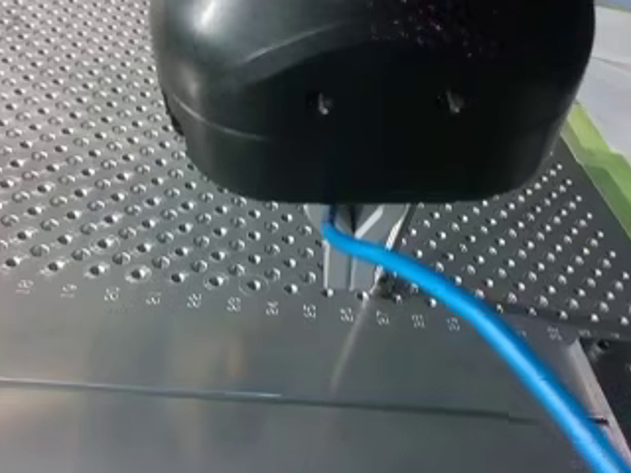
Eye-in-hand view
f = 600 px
I want the one farther from the camera, the point at (107, 42) or the point at (541, 353).
It would be the point at (107, 42).

Give me the range from the camera to the point at (592, 334). (Unit: inches)
Approximately 13.5 in.

Has the point at (478, 261) got more than 20 in of space between it and the camera? Return a boolean.
False

Assess if the point at (367, 332) is at a larger distance from the camera than the point at (115, 416). Return a boolean.
True

I want to know how far the point at (184, 385) is from the camera. (Unit: inches)
About 10.3 in.

how far is the point at (107, 42) from the point at (592, 334) in real life
(Unit: inches)
I get 16.2 in.

